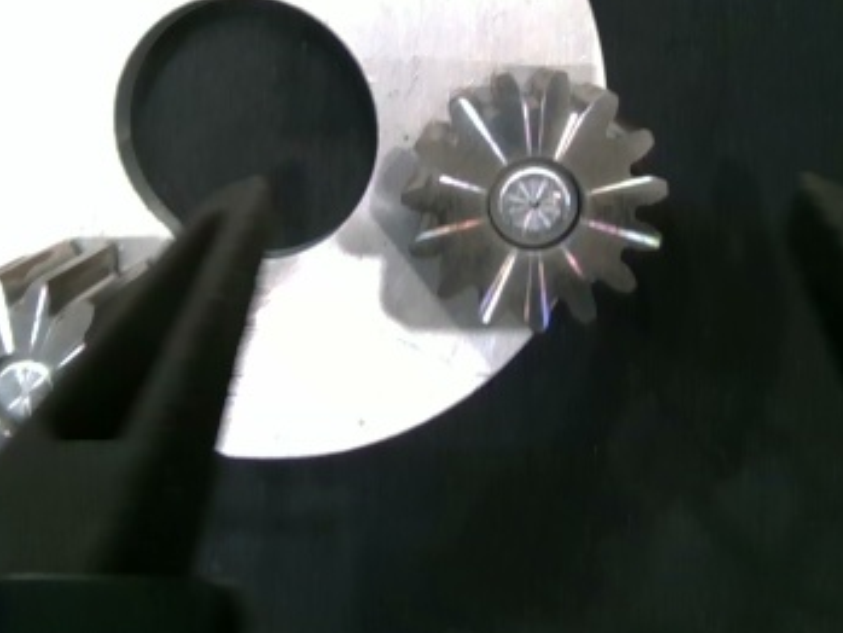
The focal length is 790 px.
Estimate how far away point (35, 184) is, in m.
0.154
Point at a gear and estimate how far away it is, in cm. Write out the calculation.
Position in the image: (525, 189)
Edges: (535, 71), (535, 329)
Apparent span = 329 − 71 = 258 px
Actual span ≈ 4.2 cm
Depth = focal length × actual span ÷ apparent span = 790 × 4.2 ÷ 258 = 12.9 cm
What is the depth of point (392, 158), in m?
0.151
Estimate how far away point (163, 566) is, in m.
0.080
